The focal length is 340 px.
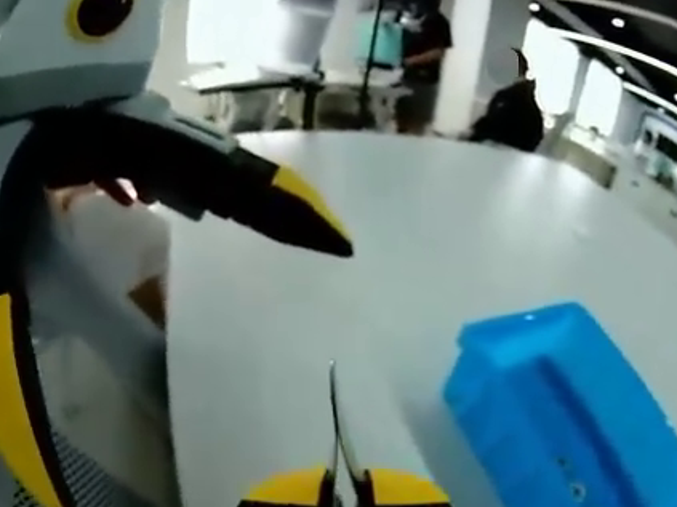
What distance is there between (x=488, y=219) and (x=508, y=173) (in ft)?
0.969

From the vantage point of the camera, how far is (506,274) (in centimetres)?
31.8

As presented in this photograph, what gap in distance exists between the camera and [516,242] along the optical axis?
0.380 m

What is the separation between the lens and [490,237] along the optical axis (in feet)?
1.246

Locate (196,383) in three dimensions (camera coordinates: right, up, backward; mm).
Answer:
(-87, -76, -181)

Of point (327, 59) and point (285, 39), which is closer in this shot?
point (285, 39)

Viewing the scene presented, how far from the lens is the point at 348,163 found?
0.521 metres

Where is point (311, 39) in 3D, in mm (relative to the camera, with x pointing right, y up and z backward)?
(-59, 473, -633)

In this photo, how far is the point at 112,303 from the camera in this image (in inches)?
6.87

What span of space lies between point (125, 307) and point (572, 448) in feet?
1.015

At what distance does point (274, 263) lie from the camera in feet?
0.944

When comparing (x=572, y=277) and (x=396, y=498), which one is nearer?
(x=396, y=498)

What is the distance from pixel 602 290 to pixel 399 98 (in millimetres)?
2161

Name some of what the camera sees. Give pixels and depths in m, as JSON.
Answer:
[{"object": "container", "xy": [572, 445], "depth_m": 0.159}]

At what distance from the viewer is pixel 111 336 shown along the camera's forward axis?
0.535 ft

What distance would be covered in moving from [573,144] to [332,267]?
3.223m

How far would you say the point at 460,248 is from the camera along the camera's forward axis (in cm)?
34.5

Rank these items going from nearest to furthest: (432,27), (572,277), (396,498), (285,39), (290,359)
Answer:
(396,498), (290,359), (572,277), (285,39), (432,27)
